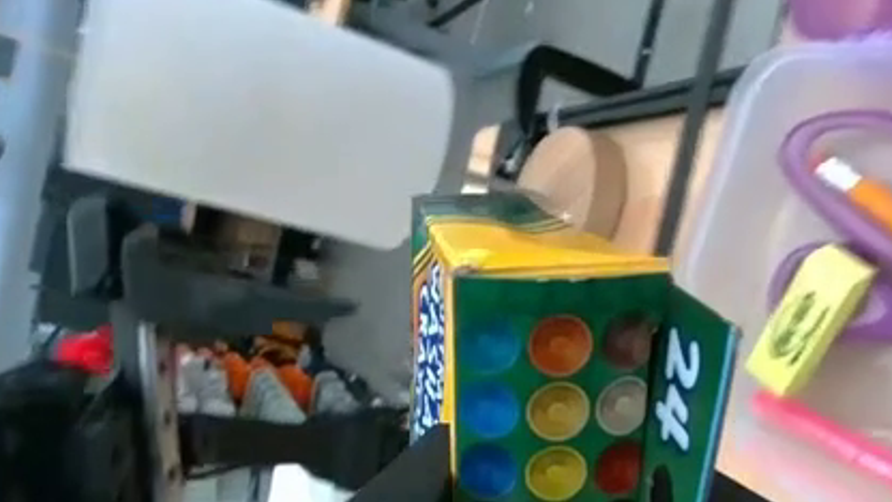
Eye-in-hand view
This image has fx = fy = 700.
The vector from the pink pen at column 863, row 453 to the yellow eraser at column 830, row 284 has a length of 2.1 in.
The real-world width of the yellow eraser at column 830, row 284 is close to 0.8 in.
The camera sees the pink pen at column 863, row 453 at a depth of 8.1 in.
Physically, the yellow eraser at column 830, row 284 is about 2.0 in in length.
